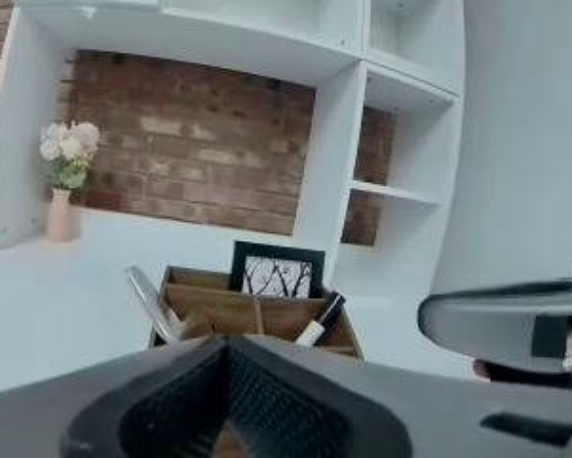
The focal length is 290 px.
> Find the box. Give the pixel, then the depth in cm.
<257, 316>, 27.1 cm
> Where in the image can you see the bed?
This photo doesn't show any bed.
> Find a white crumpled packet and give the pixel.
I'd need a view that shows the white crumpled packet, and this one doesn't.
